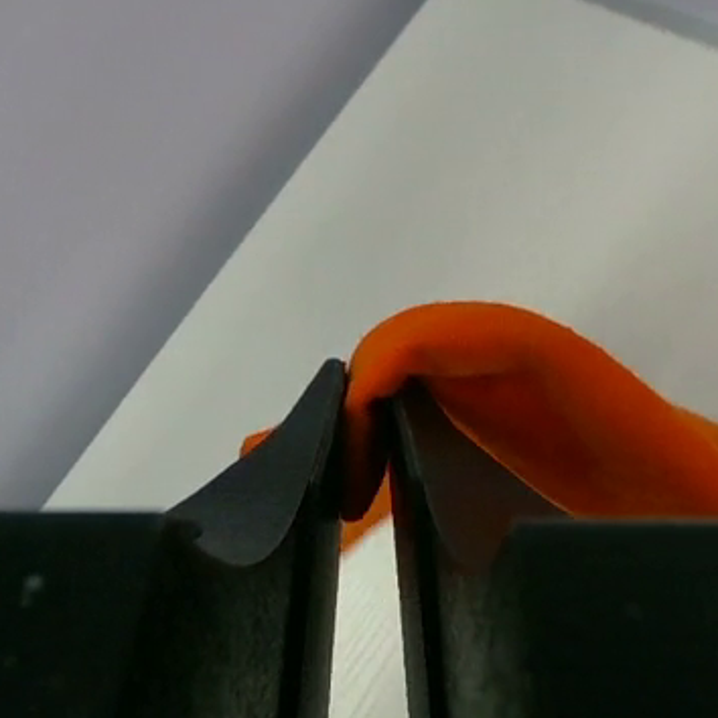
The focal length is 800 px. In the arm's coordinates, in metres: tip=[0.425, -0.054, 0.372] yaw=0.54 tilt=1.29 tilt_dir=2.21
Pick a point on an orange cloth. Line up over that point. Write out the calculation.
Orange cloth: pixel (534, 394)
Where the gripper would land: (576, 543)
Offset right in the picture ≈ 0.028 m (as if seen from straight overhead; perspective puts the point's pixel left of the landing spot)
Offset up in the picture ≈ 0.001 m
Picture right, in the arm's axes = (cos(yaw), sin(yaw)) = (cos(0.54), sin(0.54)) = (0.858, 0.514)
Picture up, in the arm's axes = (-sin(yaw), cos(yaw)) = (-0.514, 0.858)
Move = offset right · picture right + offset up · picture up = 0.028 · (0.858, 0.514) + 0.001 · (-0.514, 0.858) = (0.024, 0.015) m
Goal = tip + move = (0.425, -0.054) + (0.024, 0.015) = (0.449, -0.039) m
Length of the move = √(0.024² + 0.015²) = 0.028 m
Already lined up (within 0.02 m)? 0.028 ≥ 0.02, so no
